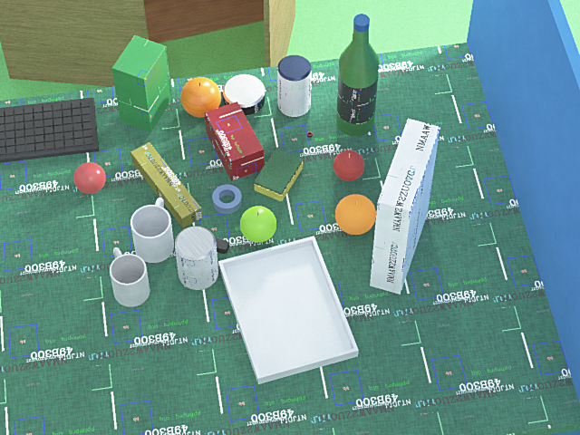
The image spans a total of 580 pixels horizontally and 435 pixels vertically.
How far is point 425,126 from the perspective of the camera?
2448mm

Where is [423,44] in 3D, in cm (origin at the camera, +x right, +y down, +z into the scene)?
(37.5, -48.4, 391.8)

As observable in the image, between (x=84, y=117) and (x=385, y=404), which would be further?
(x=84, y=117)

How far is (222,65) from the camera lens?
12.714 ft

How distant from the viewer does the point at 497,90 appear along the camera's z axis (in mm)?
2732

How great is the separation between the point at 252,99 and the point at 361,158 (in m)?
0.26

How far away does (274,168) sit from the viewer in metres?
2.70

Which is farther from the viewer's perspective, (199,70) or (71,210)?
(199,70)

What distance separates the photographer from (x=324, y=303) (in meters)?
2.56

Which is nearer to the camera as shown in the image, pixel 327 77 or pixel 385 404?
pixel 385 404

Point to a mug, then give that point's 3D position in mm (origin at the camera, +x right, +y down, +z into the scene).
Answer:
(129,279), at (-298, 115, 2588)

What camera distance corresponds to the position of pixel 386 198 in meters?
2.36

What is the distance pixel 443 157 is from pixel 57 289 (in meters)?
0.79

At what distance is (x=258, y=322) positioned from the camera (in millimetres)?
2539

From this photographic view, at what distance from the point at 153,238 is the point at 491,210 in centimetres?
65.1

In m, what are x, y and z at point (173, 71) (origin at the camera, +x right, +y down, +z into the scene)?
(-0.322, -0.404, 3.864)

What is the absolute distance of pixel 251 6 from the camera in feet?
13.09

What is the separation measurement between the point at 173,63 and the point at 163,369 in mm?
1558

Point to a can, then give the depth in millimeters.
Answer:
(294, 85), 2718 millimeters
